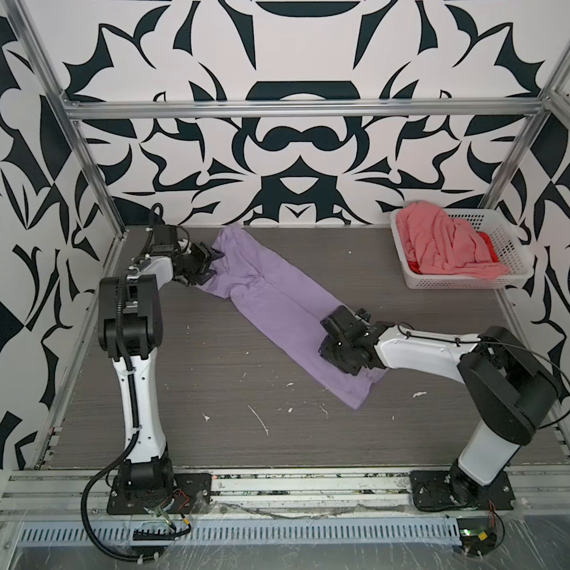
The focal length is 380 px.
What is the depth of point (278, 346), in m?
0.966
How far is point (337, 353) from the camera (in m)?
0.818
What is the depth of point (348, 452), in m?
0.806
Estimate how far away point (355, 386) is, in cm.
89.0
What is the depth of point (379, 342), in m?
0.652
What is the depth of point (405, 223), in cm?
113.1
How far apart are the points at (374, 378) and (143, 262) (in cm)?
59.1
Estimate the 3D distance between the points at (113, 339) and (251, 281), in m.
0.498
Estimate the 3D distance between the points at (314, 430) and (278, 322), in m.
0.279
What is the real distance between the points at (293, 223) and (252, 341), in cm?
45.7
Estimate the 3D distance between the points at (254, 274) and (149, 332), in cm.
48.0
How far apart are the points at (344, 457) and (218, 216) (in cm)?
80.3
